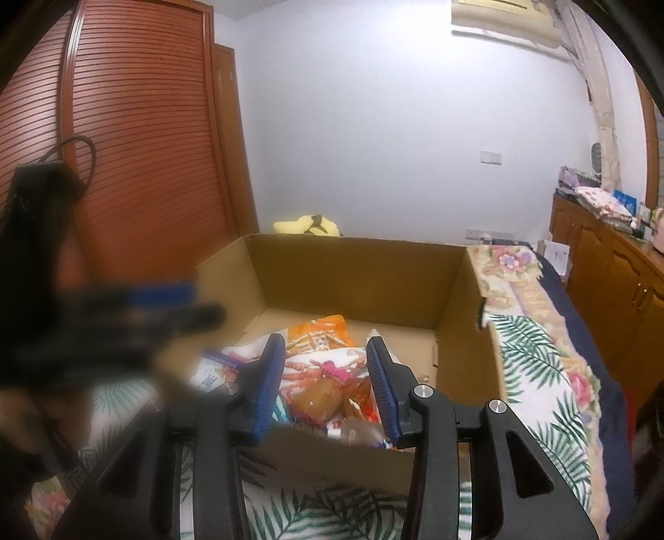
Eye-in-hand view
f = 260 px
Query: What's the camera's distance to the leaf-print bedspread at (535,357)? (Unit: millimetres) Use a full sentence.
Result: The camera's distance to the leaf-print bedspread at (535,357) comes out to 237 millimetres.
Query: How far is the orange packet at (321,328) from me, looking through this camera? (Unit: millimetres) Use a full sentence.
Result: Along the camera's viewing axis, the orange packet at (321,328) is 328 millimetres out.
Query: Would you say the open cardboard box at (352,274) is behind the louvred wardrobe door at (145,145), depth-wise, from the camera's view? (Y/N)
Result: N
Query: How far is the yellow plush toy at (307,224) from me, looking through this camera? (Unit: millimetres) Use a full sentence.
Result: In this image, the depth of the yellow plush toy at (307,224) is roughly 1026 millimetres.
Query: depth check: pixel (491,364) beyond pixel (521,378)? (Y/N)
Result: N
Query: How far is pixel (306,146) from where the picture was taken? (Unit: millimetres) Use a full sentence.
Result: Pixel (306,146) sits 1846 millimetres from the camera.
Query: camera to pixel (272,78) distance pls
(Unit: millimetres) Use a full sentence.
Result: Pixel (272,78) lies at roughly 1597 millimetres from the camera.
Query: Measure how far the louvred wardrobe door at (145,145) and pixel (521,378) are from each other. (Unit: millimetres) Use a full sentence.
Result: The distance of the louvred wardrobe door at (145,145) from pixel (521,378) is about 1123 millimetres.
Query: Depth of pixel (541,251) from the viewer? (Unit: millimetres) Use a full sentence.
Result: Along the camera's viewing axis, pixel (541,251) is 1355 millimetres out.
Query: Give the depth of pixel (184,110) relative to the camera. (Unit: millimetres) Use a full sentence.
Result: The camera is separated from pixel (184,110) by 763 millimetres.
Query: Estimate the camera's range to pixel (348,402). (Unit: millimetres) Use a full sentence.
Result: In this image, the depth of pixel (348,402) is roughly 214 millimetres.
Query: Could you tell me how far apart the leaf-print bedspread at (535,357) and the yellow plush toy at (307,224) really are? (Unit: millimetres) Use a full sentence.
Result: Between the leaf-print bedspread at (535,357) and the yellow plush toy at (307,224), the distance is 918 millimetres.
